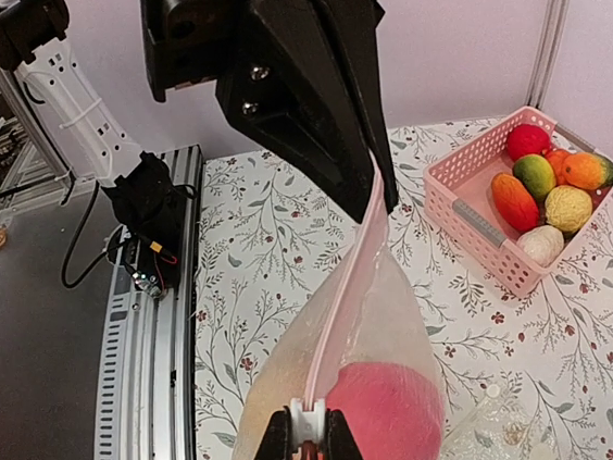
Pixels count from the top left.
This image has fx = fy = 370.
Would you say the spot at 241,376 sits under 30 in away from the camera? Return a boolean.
true

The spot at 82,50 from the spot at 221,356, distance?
approx. 21.3 in

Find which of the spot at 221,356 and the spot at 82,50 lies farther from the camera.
the spot at 82,50

